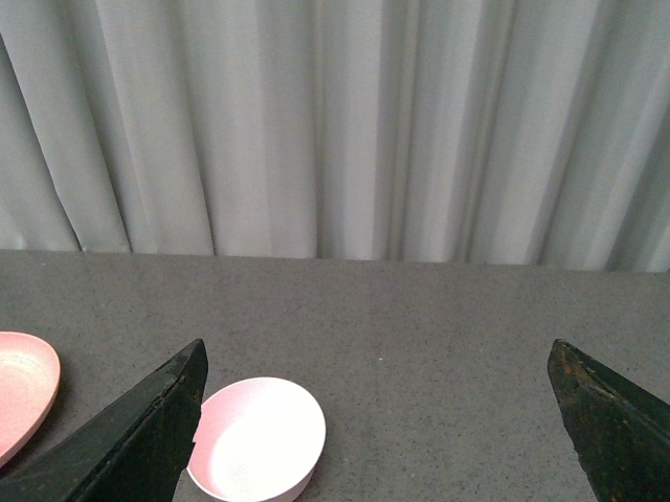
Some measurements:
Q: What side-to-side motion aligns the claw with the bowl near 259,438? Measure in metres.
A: left by 0.084 metres
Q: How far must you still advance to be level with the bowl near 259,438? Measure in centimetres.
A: 18.9 centimetres
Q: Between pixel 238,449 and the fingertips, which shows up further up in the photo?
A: the fingertips
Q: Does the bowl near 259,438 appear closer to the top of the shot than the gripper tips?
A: no
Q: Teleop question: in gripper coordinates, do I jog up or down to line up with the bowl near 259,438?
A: down
